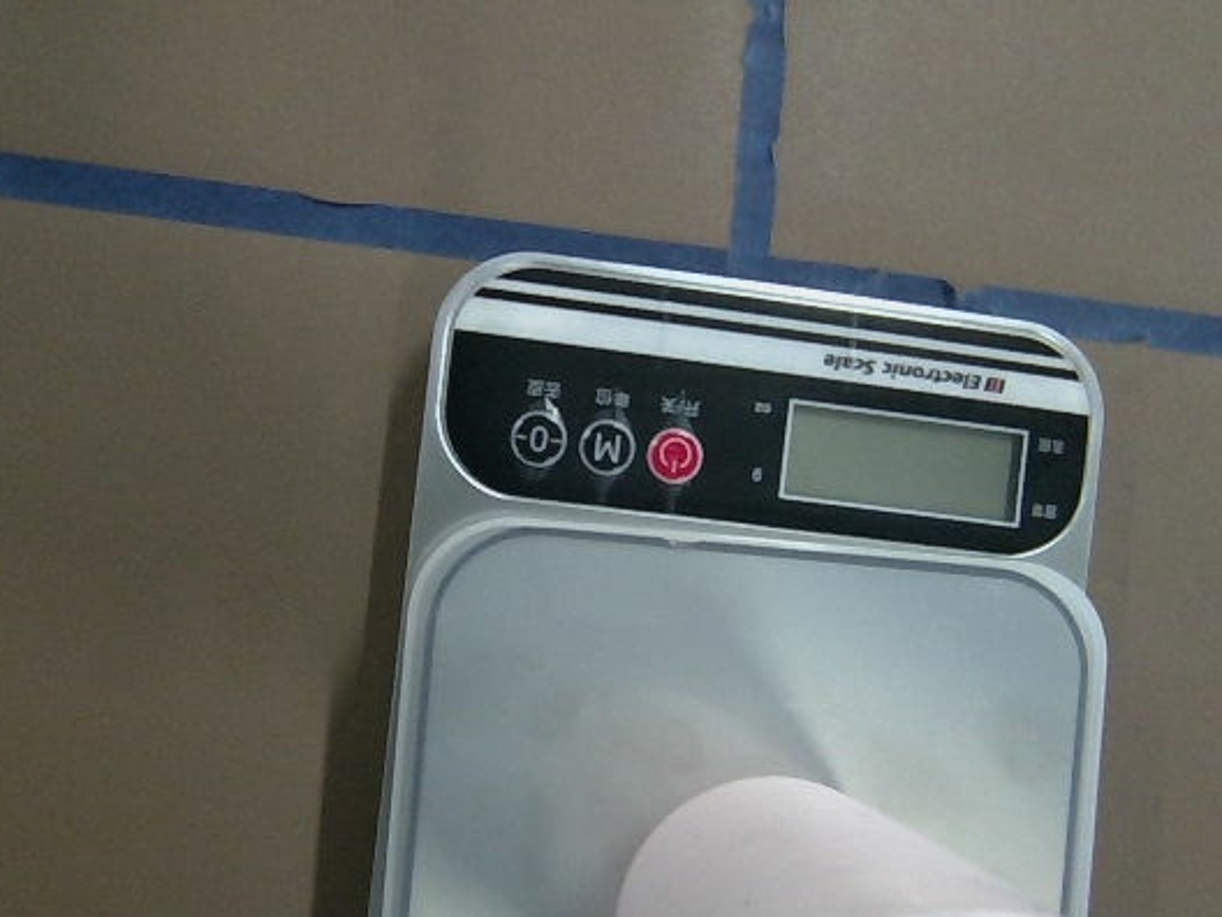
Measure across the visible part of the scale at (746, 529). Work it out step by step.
True size: about 14.2 cm
Opposite edges: (402, 658), (1097, 736)
Size in the image = sqrt((1097 - 402)^2 + (736 - 658)^2) = 699 px
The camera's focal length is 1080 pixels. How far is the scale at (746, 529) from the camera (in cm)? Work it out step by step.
Distance from the camera = focal length * true size / size in the image = 1080 * 14.2 / 699 = 21.9 cm
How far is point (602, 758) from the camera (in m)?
0.212
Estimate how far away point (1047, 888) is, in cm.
22.1
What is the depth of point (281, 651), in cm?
23.9
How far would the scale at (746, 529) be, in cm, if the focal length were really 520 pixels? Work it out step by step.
Distance from the camera = focal length * true size / size in the image = 520 * 14.2 / 699 = 10.6 cm
